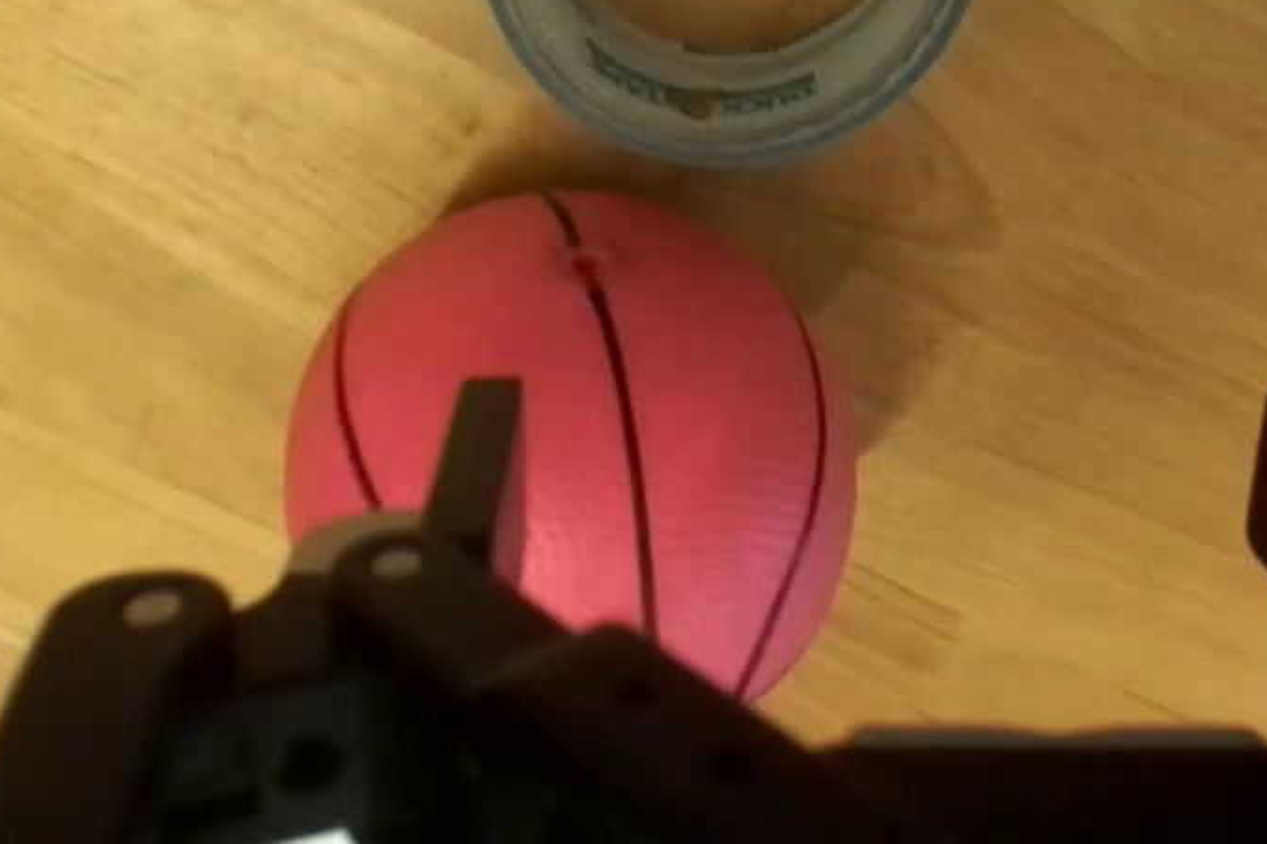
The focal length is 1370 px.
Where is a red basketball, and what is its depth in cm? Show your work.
Position in the image: (584, 294)
Edge pixels: (333, 323), (851, 504)
Apparent size = √((851 − 333)² + (504 − 323)²) = 549 px
Real size ≈ 10.5 cm
Distance from the camera = focal length × real size ÷ apparent size = 1370 × 10.5 ÷ 549 = 26.2 cm
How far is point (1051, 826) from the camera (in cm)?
8.8
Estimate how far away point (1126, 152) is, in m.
0.312
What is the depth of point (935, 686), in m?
0.386
